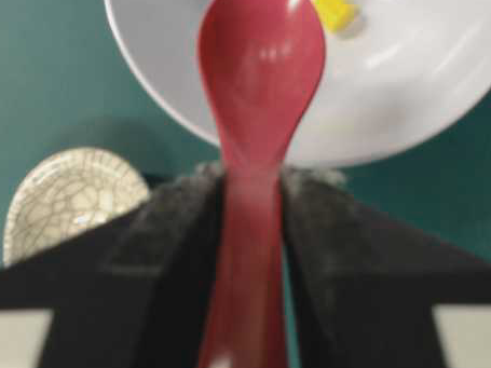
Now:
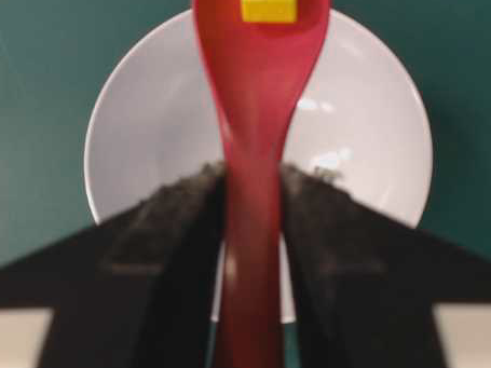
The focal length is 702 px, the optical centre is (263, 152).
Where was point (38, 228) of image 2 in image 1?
[50, 39]
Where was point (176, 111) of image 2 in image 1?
out of view
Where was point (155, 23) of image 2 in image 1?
out of view
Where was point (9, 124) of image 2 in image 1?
out of view
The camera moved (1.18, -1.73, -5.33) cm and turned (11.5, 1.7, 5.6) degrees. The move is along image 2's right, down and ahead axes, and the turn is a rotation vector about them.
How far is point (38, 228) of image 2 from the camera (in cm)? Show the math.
Match in image 1: (50, 39)
Lens distortion: small
Corrected for the turn = (50, 39) rotated by (-11.5, -1.7, -5.6) degrees = (26, 203)
Disparity in y = 203 - 228 = -25 px
Pixels from centre = 203 - 152 = 51 px
Depth = (focal length * move down - pixels from centre * move ahead) / disparity = (702 * (-1.73) - 51 * (-5.33)) / (-25) = (-1214.46 - (-271.83)) / (-25) = -942.63 / (-25) = 37.7 cm
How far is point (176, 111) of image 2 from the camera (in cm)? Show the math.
Match in image 1: out of view, so can't triangulate
Depth by eye ≈ 34.8 cm
